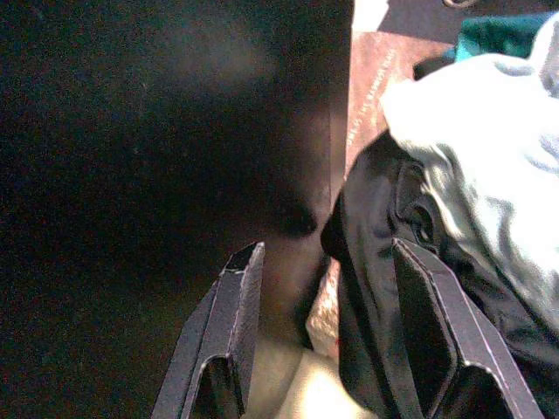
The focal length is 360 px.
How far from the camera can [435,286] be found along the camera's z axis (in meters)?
0.083

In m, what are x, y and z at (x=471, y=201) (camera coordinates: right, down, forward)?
(0.109, -0.005, 0.202)

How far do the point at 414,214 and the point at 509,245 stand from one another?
5.8cm

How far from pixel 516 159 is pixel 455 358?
165mm

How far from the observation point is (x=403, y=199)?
240 millimetres

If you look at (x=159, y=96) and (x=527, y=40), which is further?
(x=527, y=40)

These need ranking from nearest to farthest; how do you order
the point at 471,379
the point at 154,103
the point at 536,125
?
the point at 471,379 → the point at 154,103 → the point at 536,125

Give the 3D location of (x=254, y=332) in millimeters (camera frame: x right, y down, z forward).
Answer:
(-7, 32, 94)

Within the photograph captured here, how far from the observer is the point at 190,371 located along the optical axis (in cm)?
6.8

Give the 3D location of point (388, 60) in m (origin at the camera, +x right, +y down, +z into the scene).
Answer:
(0.277, -0.387, 0.912)

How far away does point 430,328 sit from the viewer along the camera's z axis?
0.261 feet

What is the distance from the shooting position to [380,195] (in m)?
0.254

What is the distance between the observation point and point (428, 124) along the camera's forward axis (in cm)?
22.5

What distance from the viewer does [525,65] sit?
0.711 feet

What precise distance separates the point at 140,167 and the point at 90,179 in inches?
0.92

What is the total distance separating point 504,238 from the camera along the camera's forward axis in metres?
0.192

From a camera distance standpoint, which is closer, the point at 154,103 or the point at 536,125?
the point at 154,103

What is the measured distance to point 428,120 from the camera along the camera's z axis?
0.227 metres

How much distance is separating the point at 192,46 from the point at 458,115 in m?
0.162

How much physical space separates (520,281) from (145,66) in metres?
0.210

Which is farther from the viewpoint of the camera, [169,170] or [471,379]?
[169,170]

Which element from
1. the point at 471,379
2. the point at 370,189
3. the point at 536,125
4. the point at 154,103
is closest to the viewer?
the point at 471,379

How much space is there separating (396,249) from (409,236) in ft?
0.439
